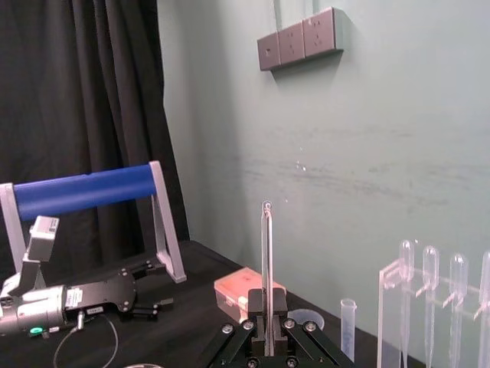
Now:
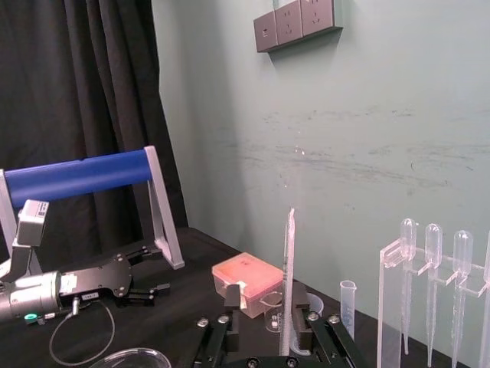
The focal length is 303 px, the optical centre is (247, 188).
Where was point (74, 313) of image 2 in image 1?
[79, 327]
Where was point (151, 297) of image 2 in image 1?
[154, 312]
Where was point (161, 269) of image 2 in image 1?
[163, 283]
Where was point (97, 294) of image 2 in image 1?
[102, 309]
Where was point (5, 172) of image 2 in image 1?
[14, 186]
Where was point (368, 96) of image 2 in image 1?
[368, 116]
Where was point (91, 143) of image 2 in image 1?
[95, 154]
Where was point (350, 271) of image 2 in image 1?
[350, 287]
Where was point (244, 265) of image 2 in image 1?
[246, 280]
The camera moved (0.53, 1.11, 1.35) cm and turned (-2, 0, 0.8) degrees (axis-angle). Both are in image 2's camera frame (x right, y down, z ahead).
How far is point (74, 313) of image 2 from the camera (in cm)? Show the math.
In image 1: (79, 327)
Lens distortion: small
Corrected for the turn = (79, 327) rotated by (2, 0, -0.8) degrees = (83, 317)
Disparity in x = 83 − 74 = 9 px, too small to triangulate
Depth ≈ 40.2 cm
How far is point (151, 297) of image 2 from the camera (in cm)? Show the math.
In image 1: (154, 312)
Lens distortion: small
Corrected for the turn = (154, 312) rotated by (2, 0, -0.8) degrees = (157, 301)
Disparity in x = 157 − 151 = 6 px, too small to triangulate
Depth ≈ 43.1 cm
